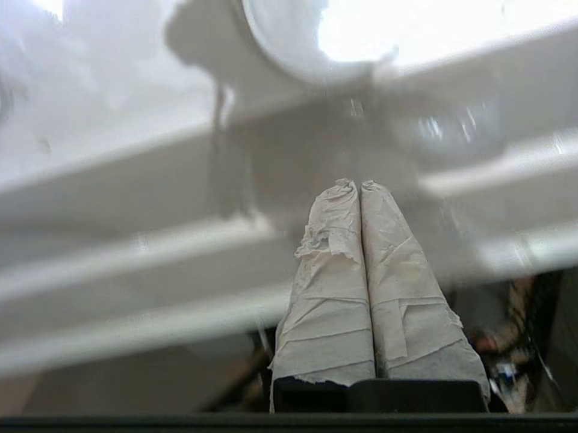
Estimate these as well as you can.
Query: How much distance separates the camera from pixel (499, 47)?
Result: The distance from the camera to pixel (499, 47) is 29.4 cm.
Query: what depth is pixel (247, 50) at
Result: Pixel (247, 50) is at a depth of 31.9 cm.
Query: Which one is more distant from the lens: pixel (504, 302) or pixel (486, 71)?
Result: Given pixel (504, 302) and pixel (486, 71), the farther one from the lens is pixel (504, 302).
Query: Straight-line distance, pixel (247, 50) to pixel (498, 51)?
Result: The actual distance between pixel (247, 50) and pixel (498, 51) is close to 20.3 cm.
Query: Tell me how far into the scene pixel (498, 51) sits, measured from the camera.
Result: The camera's distance to pixel (498, 51) comes out to 29.5 cm.
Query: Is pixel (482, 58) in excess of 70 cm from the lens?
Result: no
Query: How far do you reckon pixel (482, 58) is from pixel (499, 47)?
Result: Going straight from pixel (482, 58) to pixel (499, 47) covers 1.4 cm.
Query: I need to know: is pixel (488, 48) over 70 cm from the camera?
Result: no
